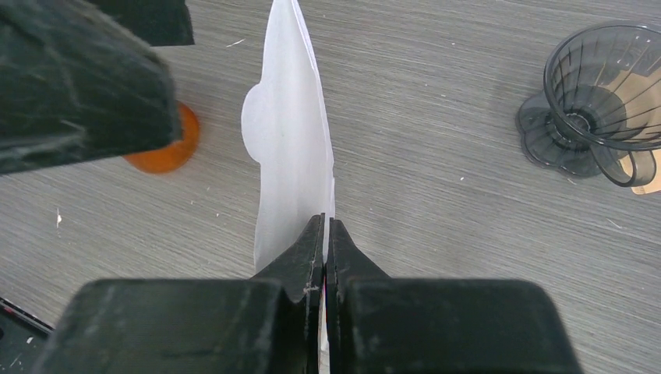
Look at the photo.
[request] the camera and the spot at pixel 111,264 more than 7 inches apart?
[reply] Yes.
[request] the camera and the dripper at 600,93 more than 6 inches apart?
[reply] Yes.
[request] the camera and the white coffee filter at 289,149 more than 8 inches apart?
[reply] No.
[request] the camera and the spot at pixel 303,194 more than 2 inches apart?
[reply] Yes.
[request] the camera and the spot at pixel 646,284 more than 16 inches apart?
[reply] No.
[request] the camera and the spot at pixel 468,123 more than 20 inches apart?
[reply] No.
